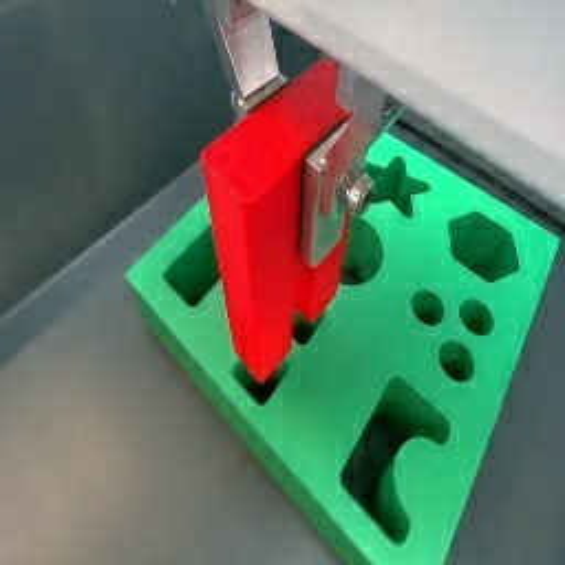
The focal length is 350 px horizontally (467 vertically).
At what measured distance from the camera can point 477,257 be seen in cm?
28.7

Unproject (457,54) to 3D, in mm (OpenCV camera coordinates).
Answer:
(33, -31, 63)

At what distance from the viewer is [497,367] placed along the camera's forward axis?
0.208 metres

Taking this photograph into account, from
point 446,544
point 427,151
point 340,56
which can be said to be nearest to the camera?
point 340,56

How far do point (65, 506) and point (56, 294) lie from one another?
135 millimetres

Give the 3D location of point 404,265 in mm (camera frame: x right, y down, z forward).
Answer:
(92, -9, 244)

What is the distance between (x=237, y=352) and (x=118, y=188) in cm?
20.1

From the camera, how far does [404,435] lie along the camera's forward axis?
9.07 inches

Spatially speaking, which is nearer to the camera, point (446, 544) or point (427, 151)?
point (446, 544)

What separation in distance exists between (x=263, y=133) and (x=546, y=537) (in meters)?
0.250

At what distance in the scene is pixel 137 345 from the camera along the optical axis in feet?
0.886

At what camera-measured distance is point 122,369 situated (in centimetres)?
26.1

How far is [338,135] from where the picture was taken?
0.382 ft

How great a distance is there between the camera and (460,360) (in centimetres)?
22.2

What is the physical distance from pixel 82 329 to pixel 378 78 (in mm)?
276

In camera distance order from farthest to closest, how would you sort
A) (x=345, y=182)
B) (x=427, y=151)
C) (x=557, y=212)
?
(x=427, y=151), (x=557, y=212), (x=345, y=182)

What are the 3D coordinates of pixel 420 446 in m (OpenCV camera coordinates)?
(0.079, 0.068, 0.188)

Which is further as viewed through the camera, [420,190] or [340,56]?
[420,190]

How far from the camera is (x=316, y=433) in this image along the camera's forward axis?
191 millimetres

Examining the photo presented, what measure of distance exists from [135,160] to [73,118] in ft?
0.189

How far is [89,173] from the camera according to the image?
29.6 centimetres

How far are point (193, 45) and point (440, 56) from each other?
1.045 feet

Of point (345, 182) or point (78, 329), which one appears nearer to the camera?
point (345, 182)
